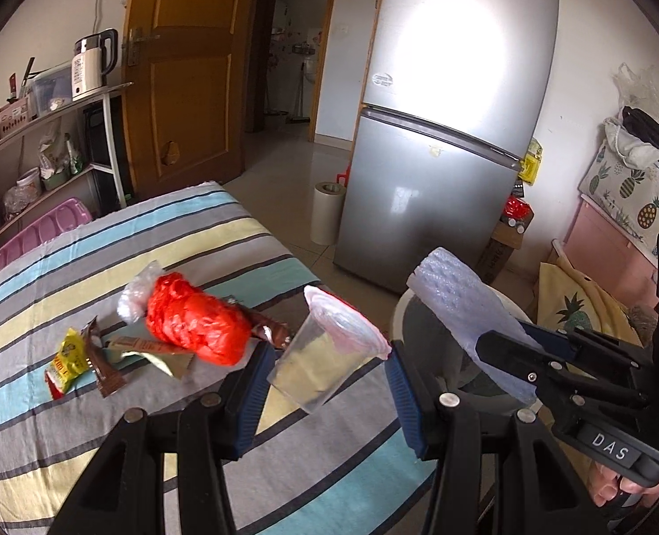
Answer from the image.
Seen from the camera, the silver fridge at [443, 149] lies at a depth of 63.9 cm.
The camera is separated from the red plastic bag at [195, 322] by 16.4 cm.
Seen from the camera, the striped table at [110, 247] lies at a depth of 27.8 cm.
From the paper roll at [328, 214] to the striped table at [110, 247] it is 88.3 cm.
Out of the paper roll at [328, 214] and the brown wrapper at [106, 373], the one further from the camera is the paper roll.
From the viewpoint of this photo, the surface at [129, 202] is 92.4 cm away.
